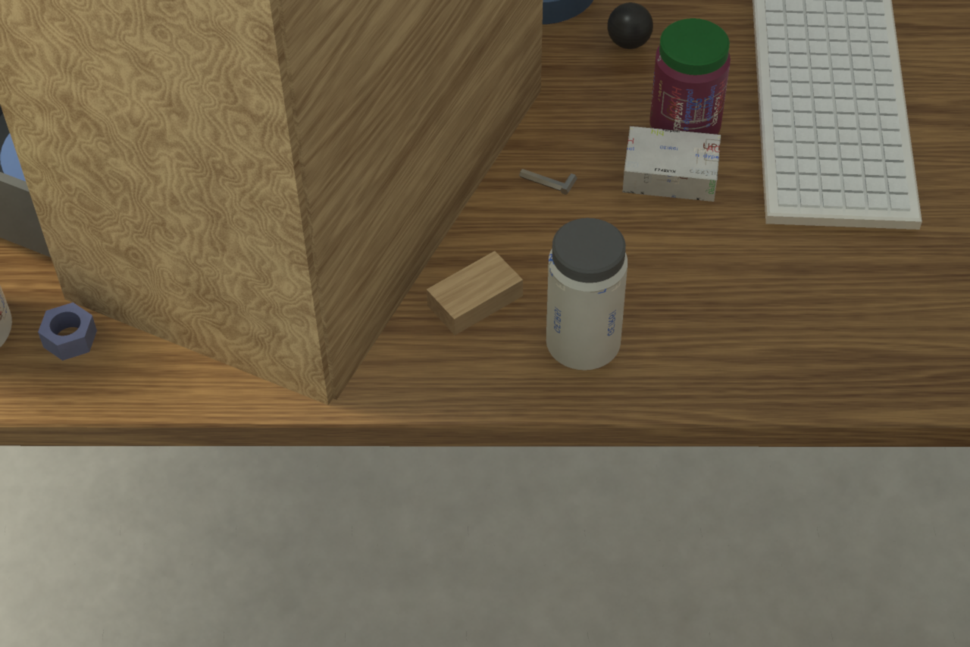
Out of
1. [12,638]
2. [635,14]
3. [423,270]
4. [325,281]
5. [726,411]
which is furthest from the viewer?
[12,638]

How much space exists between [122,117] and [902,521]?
1518 mm

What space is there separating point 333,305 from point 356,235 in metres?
0.06

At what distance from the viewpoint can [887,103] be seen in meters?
1.49

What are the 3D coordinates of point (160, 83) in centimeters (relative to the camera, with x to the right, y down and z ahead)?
(-21.4, -15.8, 109.6)

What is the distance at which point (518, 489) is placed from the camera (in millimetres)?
2379

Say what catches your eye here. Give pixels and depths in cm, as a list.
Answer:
- block (474, 292): 135.2 cm
- ball (630, 26): 152.8 cm

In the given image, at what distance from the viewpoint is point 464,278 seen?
1.36 meters

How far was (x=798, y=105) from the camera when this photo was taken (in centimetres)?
148.7

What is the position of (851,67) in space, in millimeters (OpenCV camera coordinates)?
(335, -235, 1522)

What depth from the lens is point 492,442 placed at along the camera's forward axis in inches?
51.73

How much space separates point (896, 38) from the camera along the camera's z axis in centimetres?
154.7

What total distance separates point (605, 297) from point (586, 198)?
209mm

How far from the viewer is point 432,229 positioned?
4.536 feet

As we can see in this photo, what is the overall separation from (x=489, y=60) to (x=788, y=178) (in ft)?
0.92

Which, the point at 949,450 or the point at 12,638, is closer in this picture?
the point at 12,638

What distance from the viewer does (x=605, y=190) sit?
57.05 inches

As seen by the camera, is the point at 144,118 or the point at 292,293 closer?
the point at 144,118
